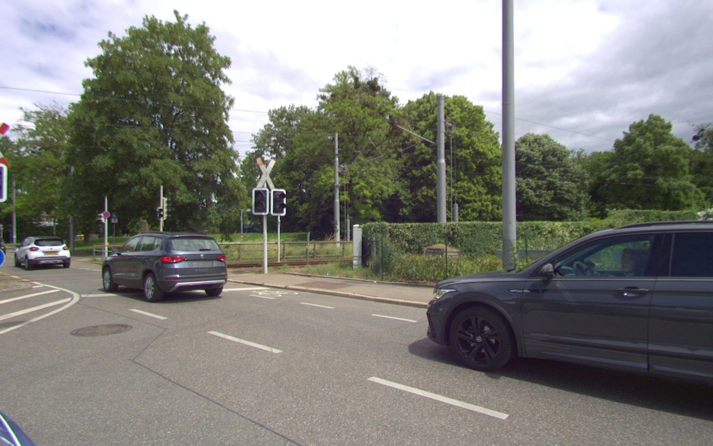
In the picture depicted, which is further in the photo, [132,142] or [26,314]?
[132,142]

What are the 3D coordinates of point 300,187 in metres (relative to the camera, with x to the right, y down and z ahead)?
(-8.95, -5.50, 65.09)

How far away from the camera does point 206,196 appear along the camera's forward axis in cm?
2955

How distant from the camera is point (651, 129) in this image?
6339 cm

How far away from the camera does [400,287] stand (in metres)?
11.3

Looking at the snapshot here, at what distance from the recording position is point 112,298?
31.2 ft

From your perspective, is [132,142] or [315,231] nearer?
[132,142]

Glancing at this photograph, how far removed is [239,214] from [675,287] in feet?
104

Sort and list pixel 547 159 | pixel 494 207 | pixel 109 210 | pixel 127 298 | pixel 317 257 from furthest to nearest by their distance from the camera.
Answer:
pixel 547 159 > pixel 494 207 > pixel 109 210 > pixel 317 257 > pixel 127 298

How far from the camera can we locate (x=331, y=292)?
10648 millimetres

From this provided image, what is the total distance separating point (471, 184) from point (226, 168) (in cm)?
2340

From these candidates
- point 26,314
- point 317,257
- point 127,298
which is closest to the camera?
point 26,314

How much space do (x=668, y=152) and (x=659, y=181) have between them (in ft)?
13.2

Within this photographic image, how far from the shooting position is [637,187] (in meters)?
62.9

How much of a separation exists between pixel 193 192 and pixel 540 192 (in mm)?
47213

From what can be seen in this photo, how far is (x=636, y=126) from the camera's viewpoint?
6440 centimetres

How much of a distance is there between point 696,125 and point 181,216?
3154 inches

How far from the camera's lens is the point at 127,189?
1106 inches

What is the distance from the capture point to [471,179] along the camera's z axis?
138 ft

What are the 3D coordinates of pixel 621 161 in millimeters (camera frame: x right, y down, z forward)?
(40103, -9052, 64520)

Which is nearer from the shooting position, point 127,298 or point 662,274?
point 662,274

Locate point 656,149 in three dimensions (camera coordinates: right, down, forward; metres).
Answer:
(42.20, -9.96, 60.33)

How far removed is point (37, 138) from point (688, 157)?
92.8m
